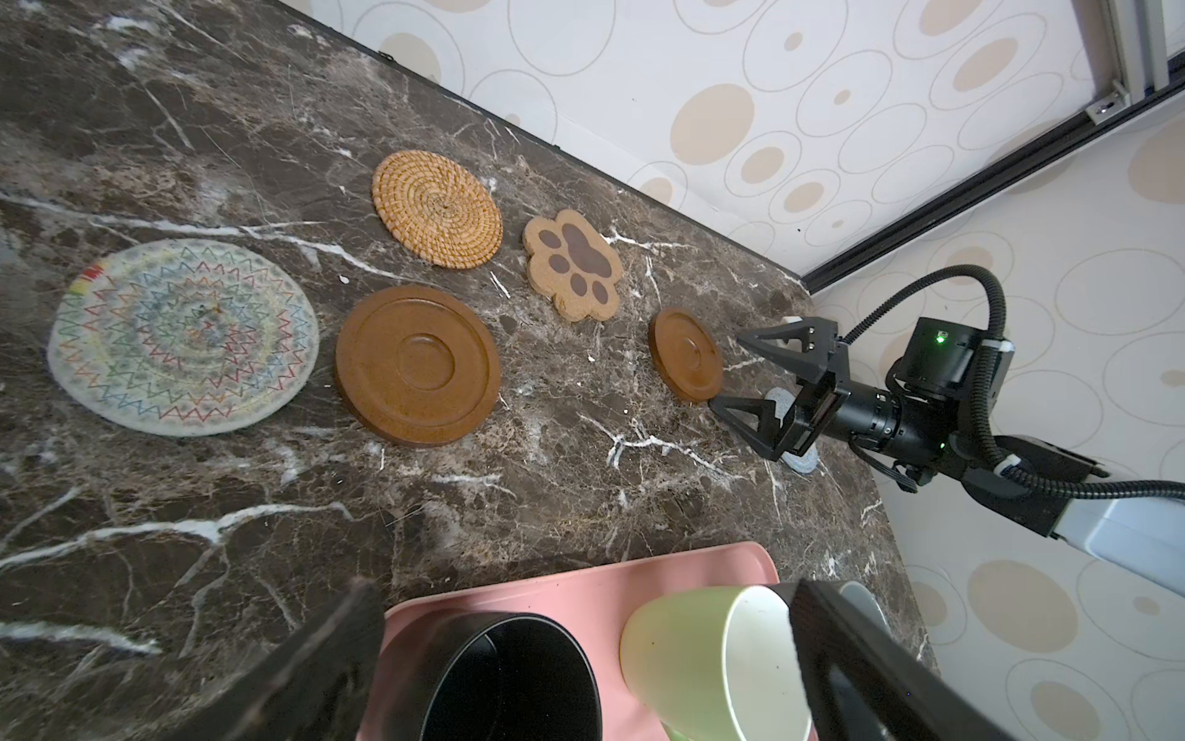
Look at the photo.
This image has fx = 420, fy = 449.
**How wide is the brown wooden coaster seen at (417, 353) from the gripper's point of view? I need it in centimetres.**
10.6

**Looking at this photo, what's the depth of the brown wooden coaster seen at (417, 353)? I need it in centimetres.**
28.8

